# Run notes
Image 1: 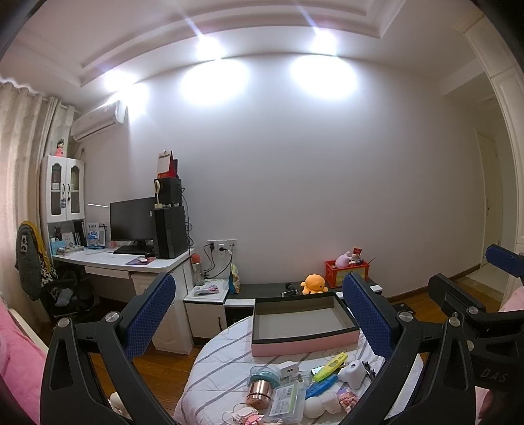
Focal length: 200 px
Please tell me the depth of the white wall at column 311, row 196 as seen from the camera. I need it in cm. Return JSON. {"estimate_cm": 157}
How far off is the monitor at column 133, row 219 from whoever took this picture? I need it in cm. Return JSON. {"estimate_cm": 149}
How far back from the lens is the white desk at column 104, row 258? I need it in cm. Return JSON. {"estimate_cm": 127}
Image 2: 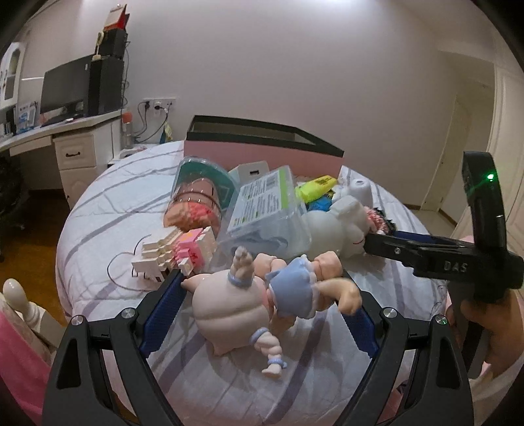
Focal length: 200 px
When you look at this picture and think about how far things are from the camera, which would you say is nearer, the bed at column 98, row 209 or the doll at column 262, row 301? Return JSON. {"estimate": "doll"}
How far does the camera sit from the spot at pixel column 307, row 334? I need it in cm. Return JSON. {"estimate_cm": 10}
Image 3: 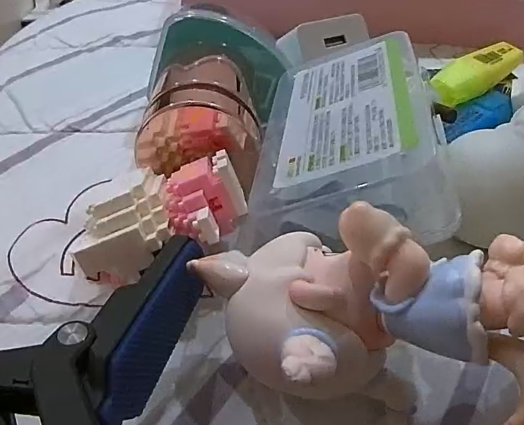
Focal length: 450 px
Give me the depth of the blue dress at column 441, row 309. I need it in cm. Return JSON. {"estimate_cm": 8}
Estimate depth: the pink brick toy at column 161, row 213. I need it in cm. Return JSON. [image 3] {"estimate_cm": 12}
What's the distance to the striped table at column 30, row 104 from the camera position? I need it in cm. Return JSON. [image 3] {"estimate_cm": 20}
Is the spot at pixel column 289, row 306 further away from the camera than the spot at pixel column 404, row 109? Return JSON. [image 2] {"estimate": false}
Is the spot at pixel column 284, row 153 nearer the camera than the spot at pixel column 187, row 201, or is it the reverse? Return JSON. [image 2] {"estimate": "spot at pixel column 187, row 201"}
